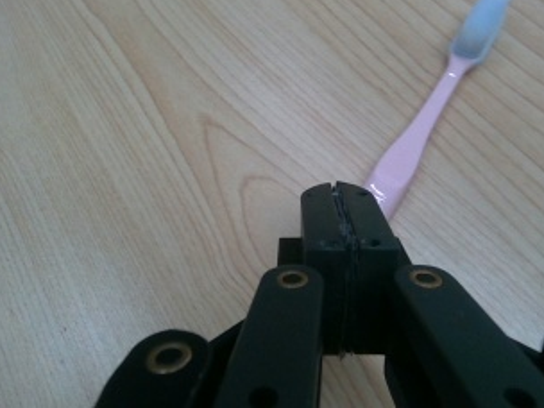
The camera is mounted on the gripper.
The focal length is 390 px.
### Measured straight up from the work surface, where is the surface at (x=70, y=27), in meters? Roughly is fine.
about 0.00 m

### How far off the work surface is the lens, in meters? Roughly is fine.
about 0.12 m

